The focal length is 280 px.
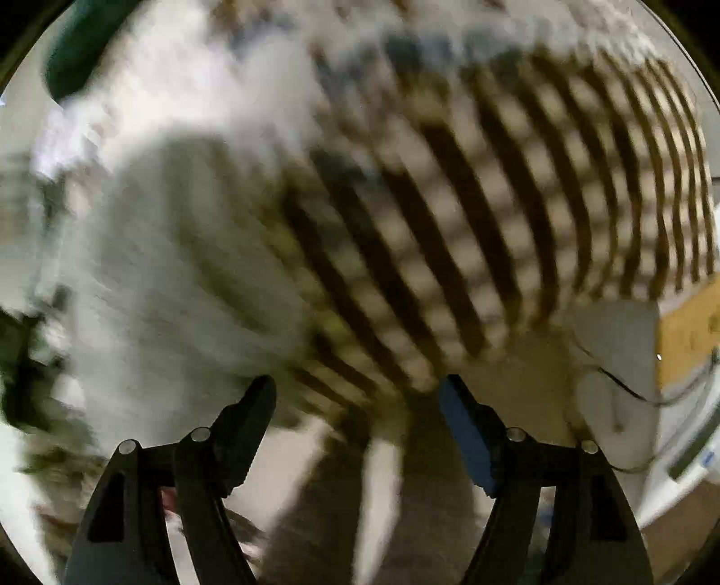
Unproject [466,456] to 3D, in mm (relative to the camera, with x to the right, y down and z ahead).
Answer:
(36, 50, 75)

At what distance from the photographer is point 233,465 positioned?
0.216 feet

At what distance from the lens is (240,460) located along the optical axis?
0.233 ft

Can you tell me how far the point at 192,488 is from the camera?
4.6 centimetres

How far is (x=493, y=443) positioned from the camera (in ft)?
0.214

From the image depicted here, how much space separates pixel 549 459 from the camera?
0.186 ft

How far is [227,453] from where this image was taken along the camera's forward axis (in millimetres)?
64

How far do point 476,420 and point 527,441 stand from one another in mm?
19

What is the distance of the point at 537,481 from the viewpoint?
4.8 centimetres

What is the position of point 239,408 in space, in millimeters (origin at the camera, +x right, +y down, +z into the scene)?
(-42, 37, 86)

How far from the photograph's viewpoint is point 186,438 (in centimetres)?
6.4

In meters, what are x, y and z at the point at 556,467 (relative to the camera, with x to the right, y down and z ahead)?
(0.057, 0.047, 0.053)

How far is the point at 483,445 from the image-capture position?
0.067 metres
